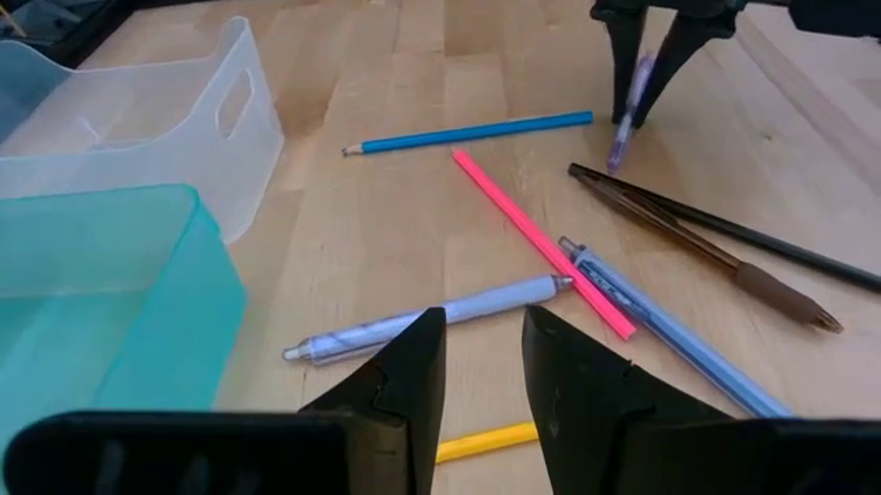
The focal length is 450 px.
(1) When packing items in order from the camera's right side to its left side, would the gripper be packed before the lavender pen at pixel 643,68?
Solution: No.
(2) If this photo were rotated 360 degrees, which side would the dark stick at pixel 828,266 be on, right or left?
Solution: Right.
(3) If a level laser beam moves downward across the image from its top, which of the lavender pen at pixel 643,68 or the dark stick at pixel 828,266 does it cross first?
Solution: The lavender pen.
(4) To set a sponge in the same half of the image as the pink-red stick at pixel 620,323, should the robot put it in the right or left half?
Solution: Right.
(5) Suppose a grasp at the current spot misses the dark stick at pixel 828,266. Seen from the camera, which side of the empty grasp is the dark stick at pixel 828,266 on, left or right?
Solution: Right.
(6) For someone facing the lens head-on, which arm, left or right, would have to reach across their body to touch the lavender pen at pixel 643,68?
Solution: Right.
